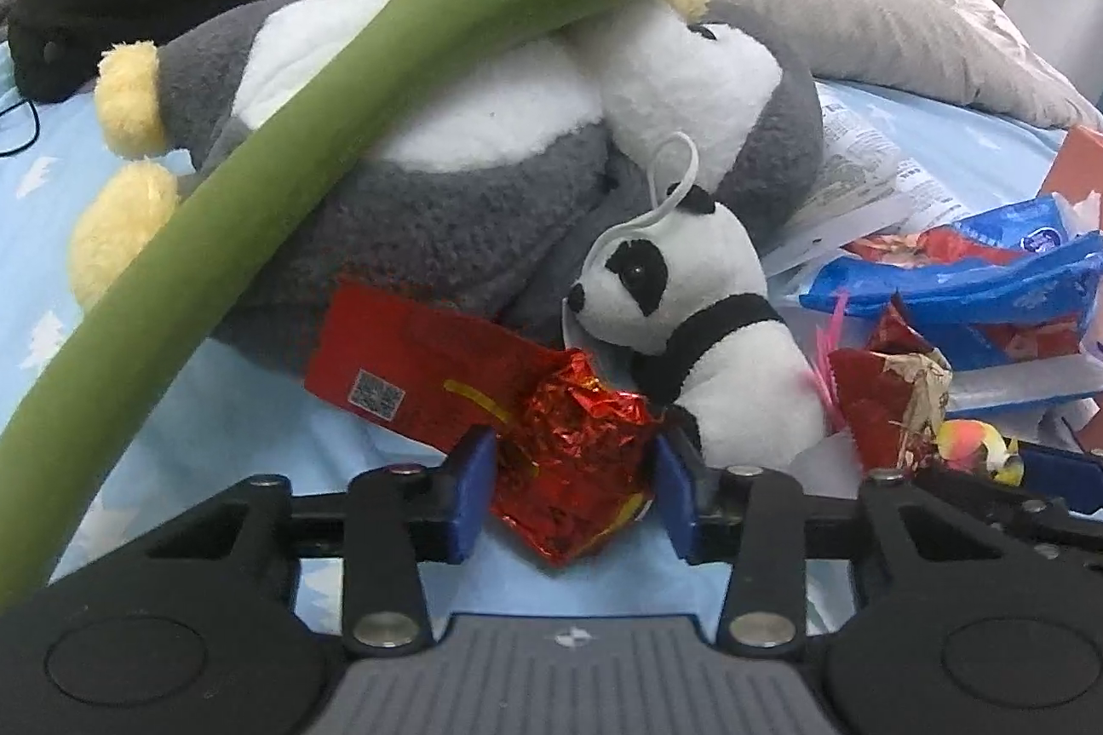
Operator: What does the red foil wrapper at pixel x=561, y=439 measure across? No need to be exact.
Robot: Probably around 4cm.
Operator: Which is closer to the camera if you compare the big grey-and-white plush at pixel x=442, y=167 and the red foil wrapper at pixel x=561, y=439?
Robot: The red foil wrapper is closest.
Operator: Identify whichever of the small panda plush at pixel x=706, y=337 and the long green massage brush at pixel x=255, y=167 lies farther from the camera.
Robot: The small panda plush, it's more distant.
